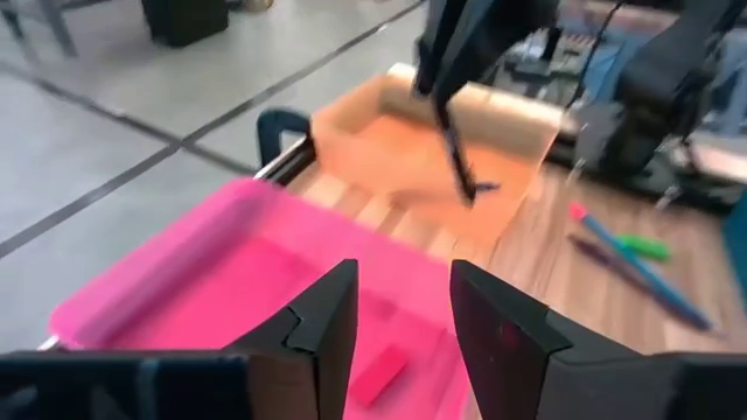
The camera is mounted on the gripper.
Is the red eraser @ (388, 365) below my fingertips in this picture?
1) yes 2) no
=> 1
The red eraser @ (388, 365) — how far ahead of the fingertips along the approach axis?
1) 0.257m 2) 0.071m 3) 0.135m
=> 3
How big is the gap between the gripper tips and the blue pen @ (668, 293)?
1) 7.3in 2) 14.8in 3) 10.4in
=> 2
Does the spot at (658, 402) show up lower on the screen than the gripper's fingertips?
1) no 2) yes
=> 2
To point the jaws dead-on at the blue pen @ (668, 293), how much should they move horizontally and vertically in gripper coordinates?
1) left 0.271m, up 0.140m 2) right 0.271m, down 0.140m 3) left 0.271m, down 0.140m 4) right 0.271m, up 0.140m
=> 2
